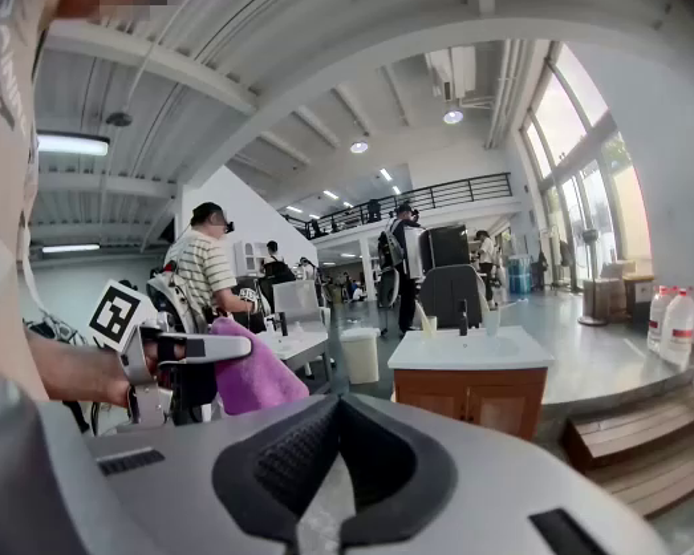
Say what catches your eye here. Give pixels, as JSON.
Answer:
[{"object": "windows", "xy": [593, 167]}]

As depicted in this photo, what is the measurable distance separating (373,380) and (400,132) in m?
7.701

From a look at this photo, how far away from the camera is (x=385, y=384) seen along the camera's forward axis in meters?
1.385

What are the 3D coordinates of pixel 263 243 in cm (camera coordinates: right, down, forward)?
(-182.4, -76.7, 420.4)

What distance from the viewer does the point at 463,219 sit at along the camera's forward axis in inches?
232.54

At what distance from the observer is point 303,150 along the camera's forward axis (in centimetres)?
679.7

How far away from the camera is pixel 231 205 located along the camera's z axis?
366.2 cm

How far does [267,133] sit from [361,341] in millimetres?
6943

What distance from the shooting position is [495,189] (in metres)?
5.433

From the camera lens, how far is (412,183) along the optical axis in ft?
21.087

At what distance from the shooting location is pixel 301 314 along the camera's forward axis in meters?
2.030

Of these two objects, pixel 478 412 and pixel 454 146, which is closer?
pixel 478 412

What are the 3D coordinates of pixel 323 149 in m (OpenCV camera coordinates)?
(-0.856, -4.830, 6.948)

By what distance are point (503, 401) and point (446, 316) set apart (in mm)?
779

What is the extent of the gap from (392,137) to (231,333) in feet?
26.262

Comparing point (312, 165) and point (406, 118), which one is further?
point (312, 165)

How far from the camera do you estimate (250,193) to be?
4.209 meters

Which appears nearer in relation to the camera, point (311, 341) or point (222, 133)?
point (311, 341)
